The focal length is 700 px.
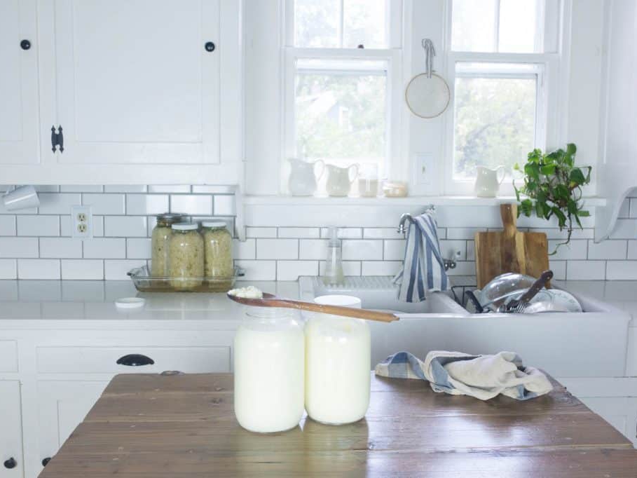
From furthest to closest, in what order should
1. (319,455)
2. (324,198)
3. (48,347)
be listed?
(324,198) > (48,347) > (319,455)

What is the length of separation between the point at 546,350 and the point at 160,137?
5.02 feet

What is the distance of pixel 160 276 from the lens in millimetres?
2662

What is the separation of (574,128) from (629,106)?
0.99 ft

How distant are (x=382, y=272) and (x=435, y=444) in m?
1.76

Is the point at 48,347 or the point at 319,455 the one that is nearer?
the point at 319,455

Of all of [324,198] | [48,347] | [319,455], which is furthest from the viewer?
[324,198]

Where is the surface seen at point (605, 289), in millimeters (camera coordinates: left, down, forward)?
(-1164, 206, 2797)

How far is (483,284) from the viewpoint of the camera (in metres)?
2.79

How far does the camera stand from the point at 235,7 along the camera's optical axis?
97.1 inches

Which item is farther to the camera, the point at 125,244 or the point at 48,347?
the point at 125,244

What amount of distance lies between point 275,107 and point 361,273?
0.78m

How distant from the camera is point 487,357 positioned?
5.02ft

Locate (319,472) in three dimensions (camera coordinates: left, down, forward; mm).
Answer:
(-1, 373, 1115)

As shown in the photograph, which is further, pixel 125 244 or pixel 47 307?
pixel 125 244

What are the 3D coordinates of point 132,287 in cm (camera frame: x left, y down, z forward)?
(74, 19, 277)

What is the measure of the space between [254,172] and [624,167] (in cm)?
148

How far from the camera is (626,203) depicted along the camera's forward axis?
299 centimetres

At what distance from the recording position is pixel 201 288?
267cm

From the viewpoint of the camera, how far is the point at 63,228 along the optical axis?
287 cm

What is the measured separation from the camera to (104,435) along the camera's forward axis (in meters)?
1.25

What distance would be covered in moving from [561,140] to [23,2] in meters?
2.17

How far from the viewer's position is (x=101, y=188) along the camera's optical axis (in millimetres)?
2859
